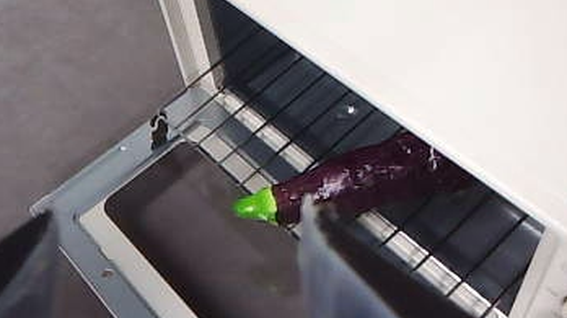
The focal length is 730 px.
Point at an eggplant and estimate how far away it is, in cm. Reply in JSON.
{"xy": [369, 176], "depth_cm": 42.9}
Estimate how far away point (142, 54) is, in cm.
67.1
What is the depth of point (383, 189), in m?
0.429
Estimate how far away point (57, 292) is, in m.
0.545
